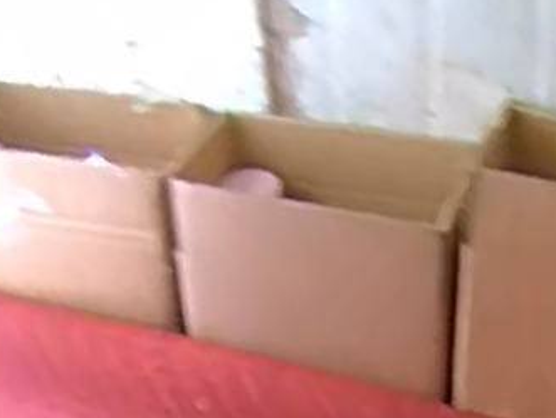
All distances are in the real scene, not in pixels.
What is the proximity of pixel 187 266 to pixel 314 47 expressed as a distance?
9.87 inches

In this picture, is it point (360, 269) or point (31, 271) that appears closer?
point (360, 269)

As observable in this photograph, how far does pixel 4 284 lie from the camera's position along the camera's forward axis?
47.42 inches

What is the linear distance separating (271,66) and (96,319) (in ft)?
1.092

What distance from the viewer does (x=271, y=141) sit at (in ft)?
3.741

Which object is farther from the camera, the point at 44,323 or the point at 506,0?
the point at 44,323

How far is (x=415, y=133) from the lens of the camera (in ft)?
3.539

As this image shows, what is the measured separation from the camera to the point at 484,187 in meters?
0.908

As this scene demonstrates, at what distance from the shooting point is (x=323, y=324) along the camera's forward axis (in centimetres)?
104.6

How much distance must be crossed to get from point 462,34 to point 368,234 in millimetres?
220

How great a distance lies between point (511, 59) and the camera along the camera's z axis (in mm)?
1026

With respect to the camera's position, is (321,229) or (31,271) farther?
(31,271)

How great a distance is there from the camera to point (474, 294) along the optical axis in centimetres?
97.6

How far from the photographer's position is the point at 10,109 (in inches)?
43.66

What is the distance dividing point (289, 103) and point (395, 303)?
249mm

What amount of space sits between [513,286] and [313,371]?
22.4 cm

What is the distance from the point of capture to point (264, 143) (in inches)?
45.02

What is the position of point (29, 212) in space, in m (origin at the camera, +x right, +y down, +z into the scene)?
(-0.249, 0.003, 1.125)

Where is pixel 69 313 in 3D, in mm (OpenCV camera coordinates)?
(-224, 112, 1211)

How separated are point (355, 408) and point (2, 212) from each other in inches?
15.93

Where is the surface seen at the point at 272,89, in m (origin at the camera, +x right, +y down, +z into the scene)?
(-0.005, -0.120, 1.113)
